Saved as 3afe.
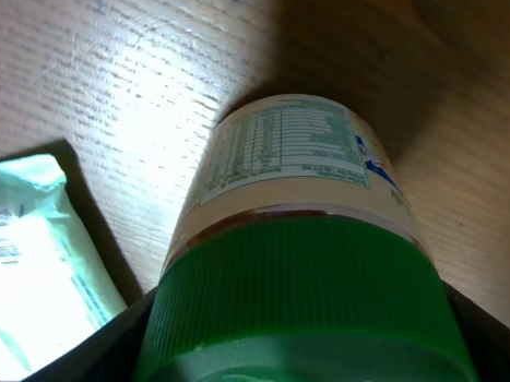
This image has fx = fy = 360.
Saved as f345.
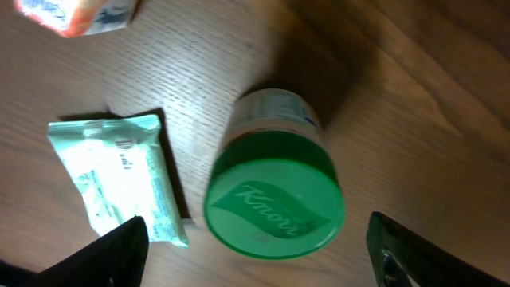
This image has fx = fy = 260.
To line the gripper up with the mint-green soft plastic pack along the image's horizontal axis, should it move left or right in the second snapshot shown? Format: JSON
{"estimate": "left"}
